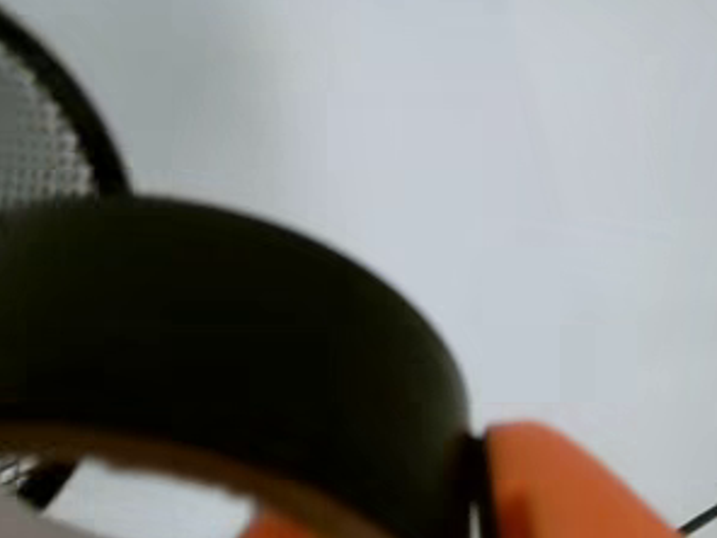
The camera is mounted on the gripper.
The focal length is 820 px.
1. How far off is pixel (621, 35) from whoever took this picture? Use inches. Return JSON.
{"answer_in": 16.2}
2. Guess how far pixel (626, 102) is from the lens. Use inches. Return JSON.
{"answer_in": 17.1}
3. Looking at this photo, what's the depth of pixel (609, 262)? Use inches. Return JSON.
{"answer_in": 19.9}
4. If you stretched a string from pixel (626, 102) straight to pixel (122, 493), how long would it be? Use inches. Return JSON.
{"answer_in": 12.2}
